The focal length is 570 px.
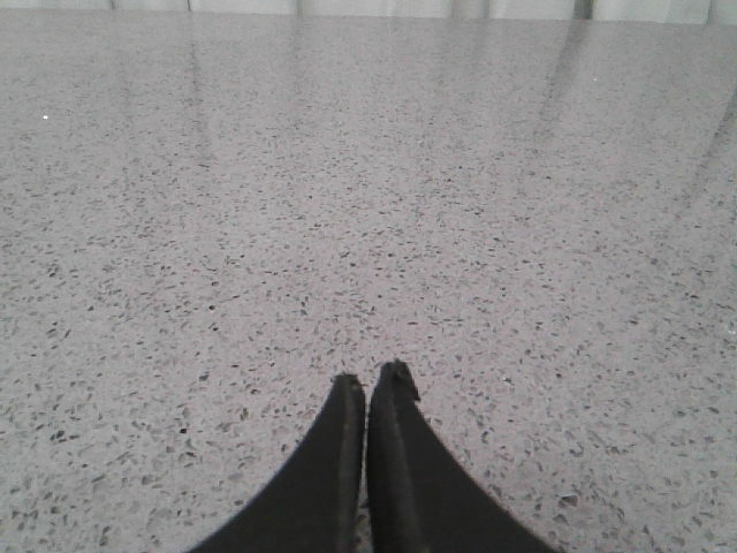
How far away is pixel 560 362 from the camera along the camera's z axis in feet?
0.61

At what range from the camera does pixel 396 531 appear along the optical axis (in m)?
0.07

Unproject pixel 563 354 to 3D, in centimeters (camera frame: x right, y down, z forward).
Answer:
(6.5, 3.4, 19.1)

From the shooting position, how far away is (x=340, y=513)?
0.07m

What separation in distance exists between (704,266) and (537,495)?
142 mm

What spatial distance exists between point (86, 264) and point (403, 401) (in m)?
0.17

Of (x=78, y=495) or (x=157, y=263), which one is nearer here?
(x=78, y=495)

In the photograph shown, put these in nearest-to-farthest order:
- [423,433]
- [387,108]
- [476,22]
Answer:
[423,433] → [387,108] → [476,22]

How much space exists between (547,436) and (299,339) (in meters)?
0.08

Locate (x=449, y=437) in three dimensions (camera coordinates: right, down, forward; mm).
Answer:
(23, 52, 162)

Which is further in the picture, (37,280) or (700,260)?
(700,260)

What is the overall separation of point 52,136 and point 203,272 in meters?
0.16

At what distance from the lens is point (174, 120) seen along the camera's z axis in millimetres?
342

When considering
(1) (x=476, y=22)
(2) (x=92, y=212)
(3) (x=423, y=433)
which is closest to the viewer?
(3) (x=423, y=433)

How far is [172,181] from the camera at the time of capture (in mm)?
279

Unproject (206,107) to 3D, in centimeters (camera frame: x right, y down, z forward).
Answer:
(-10.3, -9.2, 36.1)

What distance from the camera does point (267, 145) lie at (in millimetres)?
317

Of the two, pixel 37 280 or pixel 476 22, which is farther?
pixel 476 22

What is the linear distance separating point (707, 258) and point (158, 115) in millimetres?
304

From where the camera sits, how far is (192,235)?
0.24 meters

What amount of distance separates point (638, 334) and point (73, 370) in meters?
0.19

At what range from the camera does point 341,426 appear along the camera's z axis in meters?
0.09

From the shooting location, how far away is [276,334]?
0.19m
